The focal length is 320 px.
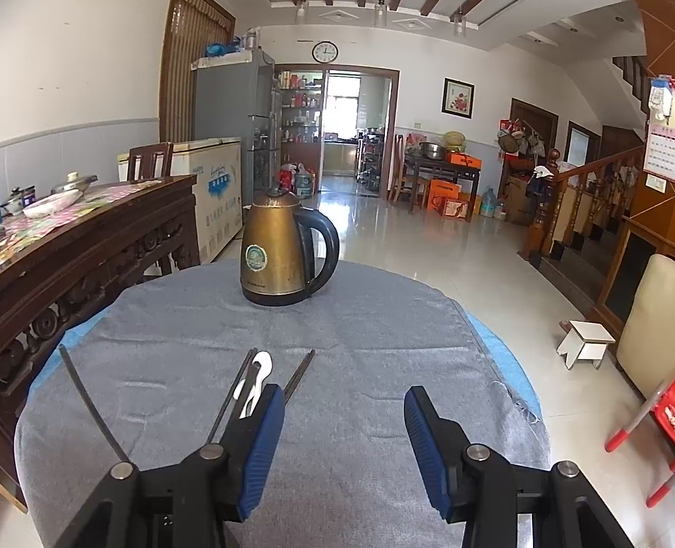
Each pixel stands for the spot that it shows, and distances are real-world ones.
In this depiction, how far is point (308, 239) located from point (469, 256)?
2.53m

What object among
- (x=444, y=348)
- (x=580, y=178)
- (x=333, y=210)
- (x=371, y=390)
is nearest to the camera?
(x=371, y=390)

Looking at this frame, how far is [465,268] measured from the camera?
8.314 ft

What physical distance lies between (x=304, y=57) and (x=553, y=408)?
4.91m

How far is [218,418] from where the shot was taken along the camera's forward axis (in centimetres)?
36.0

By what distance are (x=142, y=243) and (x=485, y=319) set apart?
6.050ft

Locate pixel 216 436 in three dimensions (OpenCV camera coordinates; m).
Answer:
(-0.154, 0.199, 0.334)

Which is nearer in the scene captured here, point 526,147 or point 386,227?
point 386,227

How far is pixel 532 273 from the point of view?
259.5 centimetres

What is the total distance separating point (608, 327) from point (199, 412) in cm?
236.2

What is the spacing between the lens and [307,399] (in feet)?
1.34

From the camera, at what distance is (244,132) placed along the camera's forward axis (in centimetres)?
271.4

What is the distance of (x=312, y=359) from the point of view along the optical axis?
1.595 ft

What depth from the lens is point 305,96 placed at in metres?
4.16

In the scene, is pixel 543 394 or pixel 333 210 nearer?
pixel 543 394

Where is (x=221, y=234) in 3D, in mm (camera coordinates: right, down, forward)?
(-910, -323, 2363)

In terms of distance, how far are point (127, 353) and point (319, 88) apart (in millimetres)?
4695

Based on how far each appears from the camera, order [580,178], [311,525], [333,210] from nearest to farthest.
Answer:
[311,525], [580,178], [333,210]

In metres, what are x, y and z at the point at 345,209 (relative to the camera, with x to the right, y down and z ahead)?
(0.095, -0.816, 3.910)

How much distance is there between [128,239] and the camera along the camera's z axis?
2.209 ft

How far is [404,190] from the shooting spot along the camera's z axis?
175.50 inches

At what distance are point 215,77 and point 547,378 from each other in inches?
139.00
